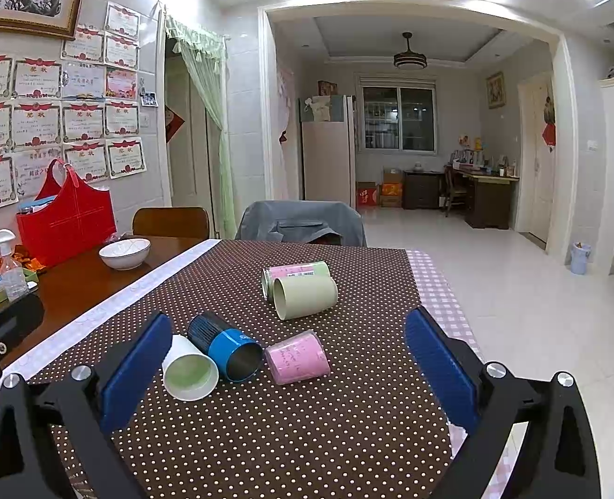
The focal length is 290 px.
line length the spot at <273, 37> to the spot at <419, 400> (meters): 3.113
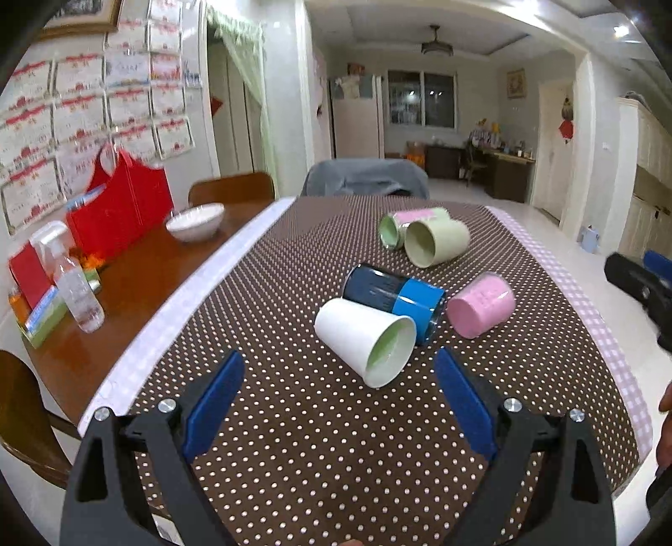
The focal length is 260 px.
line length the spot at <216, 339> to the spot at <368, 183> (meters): 0.901
